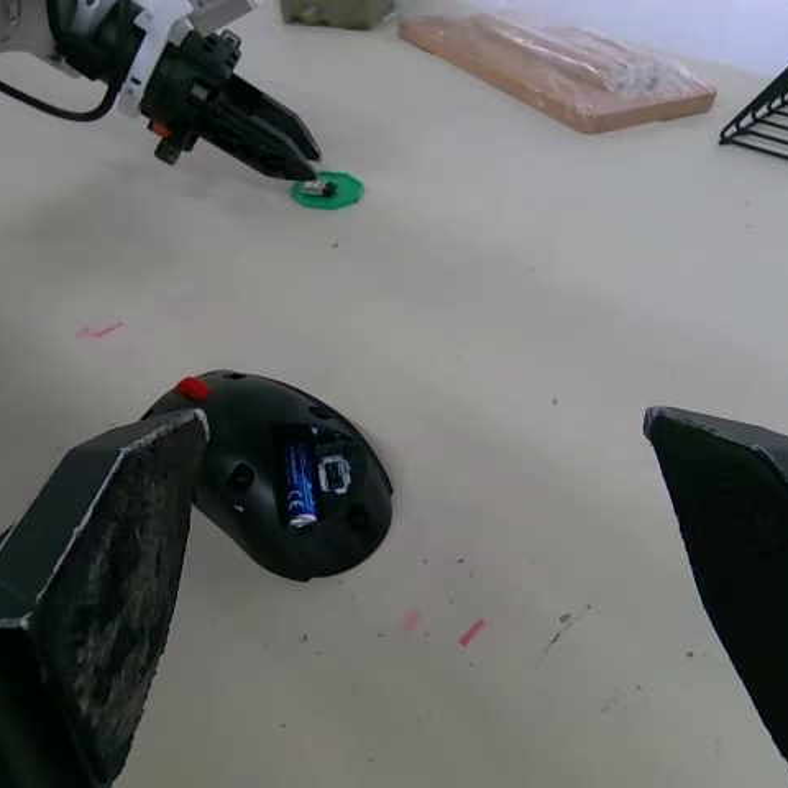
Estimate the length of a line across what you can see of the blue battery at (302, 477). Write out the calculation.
True size ~ 3.1 cm
Edges: (302, 440), (302, 527)
Size in pixels = 527 - 440 = 87 px
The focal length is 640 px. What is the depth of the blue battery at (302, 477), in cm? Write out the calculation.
Depth = focal length * true size / size in pixels = 640 * 3.1 / 87 = 22.8 cm
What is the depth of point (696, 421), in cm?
8.8
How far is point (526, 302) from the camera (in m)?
0.327
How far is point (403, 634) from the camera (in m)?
0.201
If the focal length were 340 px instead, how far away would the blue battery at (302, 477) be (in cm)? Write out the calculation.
Depth = focal length * true size / size in pixels = 340 * 3.1 / 87 = 12.1 cm
